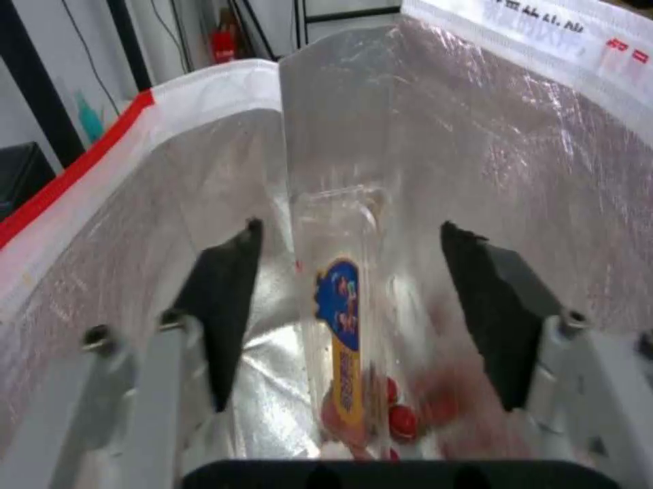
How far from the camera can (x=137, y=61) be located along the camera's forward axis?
44.46 inches

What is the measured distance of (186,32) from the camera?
163.0cm

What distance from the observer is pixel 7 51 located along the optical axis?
0.540 meters

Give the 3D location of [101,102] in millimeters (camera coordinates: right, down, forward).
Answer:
(-672, -320, 961)

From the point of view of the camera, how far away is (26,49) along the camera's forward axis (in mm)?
576

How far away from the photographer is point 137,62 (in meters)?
1.134

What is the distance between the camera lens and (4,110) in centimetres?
64.5

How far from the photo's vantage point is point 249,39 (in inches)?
84.30

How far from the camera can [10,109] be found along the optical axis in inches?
25.91

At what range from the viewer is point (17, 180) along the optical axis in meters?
0.533
